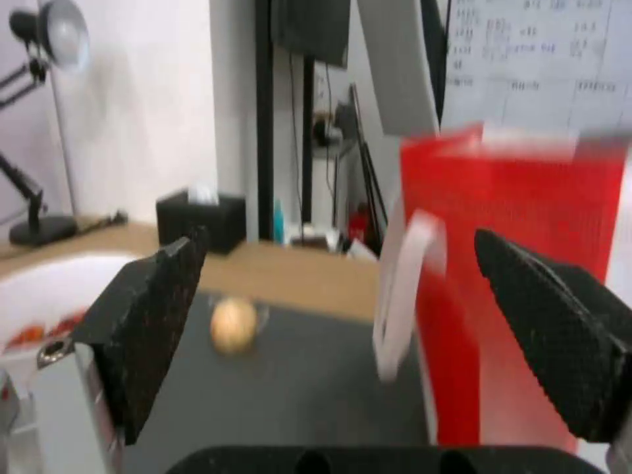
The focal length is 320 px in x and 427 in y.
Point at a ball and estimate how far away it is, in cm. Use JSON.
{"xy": [232, 324], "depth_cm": 50.6}
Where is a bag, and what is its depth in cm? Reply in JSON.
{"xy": [541, 204], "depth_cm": 16.1}
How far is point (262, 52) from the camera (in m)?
0.91
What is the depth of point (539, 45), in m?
2.31
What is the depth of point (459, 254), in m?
0.21
